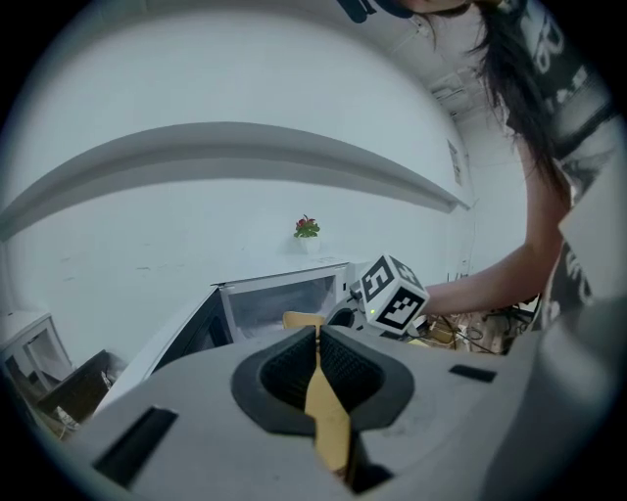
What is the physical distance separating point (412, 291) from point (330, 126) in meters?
0.720

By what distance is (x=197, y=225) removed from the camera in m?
0.508

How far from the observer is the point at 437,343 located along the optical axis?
104.4cm

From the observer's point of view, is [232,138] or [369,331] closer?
[369,331]

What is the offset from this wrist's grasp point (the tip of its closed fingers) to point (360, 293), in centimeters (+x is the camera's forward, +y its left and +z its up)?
(10.6, -6.2, -1.3)

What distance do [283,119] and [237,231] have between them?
1.601 feet

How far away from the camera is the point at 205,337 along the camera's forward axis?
0.183m

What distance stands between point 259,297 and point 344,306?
467mm

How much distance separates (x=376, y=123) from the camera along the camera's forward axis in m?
0.671

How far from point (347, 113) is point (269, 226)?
692mm

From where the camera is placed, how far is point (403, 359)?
2.03 inches

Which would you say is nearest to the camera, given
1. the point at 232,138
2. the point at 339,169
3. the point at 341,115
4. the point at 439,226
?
the point at 232,138

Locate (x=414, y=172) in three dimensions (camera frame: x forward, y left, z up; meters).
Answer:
(0.828, -0.684, 0.527)

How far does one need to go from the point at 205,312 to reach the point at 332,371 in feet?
0.693

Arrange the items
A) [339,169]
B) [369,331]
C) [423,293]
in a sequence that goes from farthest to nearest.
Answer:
[339,169] > [369,331] > [423,293]

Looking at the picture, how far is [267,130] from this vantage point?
0.470m

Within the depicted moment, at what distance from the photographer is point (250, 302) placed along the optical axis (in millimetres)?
577

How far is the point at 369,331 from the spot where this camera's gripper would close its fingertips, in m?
0.115

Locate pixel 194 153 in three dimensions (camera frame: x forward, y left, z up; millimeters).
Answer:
(469, 521, 422)

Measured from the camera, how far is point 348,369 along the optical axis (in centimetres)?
6.8

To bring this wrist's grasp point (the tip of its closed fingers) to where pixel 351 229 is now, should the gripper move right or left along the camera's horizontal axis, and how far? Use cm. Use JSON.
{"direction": "right", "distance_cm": 19.7}

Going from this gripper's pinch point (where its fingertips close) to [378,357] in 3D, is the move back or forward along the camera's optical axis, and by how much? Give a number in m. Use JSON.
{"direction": "back", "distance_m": 0.054}

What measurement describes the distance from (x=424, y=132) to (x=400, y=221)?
91.9cm

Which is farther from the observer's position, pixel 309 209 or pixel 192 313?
pixel 309 209

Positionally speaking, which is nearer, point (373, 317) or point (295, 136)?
point (373, 317)

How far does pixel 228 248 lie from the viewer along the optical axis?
56.6 cm

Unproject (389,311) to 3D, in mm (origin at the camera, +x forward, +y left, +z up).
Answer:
(157, -89, -73)
